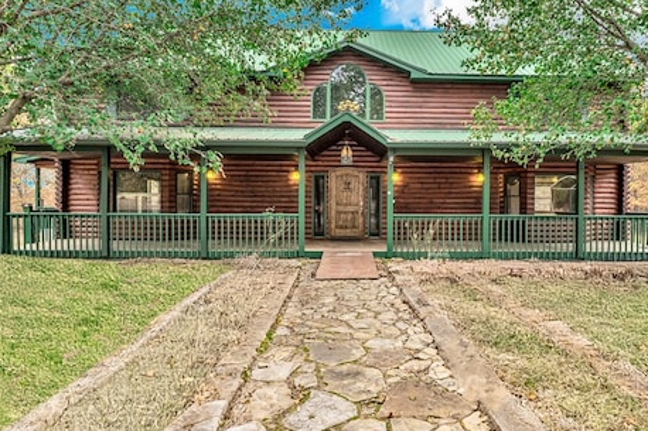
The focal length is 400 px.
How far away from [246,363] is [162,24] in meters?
6.15

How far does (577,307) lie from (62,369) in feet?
20.6

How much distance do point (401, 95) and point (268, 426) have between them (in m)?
11.7

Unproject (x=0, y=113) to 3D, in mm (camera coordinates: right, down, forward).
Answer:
(-5245, -1657, 7172)

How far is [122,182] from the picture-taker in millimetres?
13101

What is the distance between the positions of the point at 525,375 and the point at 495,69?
792cm

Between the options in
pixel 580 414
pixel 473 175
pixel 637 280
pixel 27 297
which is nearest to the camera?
pixel 580 414

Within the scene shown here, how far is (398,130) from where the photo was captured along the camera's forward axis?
12.4m

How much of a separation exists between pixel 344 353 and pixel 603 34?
7.95 m

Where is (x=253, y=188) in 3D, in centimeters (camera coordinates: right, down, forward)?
(-216, -84, 1317)

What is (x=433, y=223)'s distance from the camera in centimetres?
1091

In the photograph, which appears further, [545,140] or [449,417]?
[545,140]

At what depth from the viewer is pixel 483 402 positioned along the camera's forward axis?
9.08 ft

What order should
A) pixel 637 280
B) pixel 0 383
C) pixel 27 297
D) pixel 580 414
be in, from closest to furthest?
pixel 580 414
pixel 0 383
pixel 27 297
pixel 637 280

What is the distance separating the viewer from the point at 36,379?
147 inches

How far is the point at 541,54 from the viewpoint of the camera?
7.79 metres

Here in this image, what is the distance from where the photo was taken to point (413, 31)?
51.4 feet

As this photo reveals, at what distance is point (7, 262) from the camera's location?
8.83 m

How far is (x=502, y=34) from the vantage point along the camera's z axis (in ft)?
27.3

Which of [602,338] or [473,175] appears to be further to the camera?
[473,175]

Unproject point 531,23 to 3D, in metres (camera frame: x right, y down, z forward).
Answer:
(4.07, -3.75, 7.67)

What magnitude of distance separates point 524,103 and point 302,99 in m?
6.64

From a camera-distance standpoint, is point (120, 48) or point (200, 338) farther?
point (120, 48)
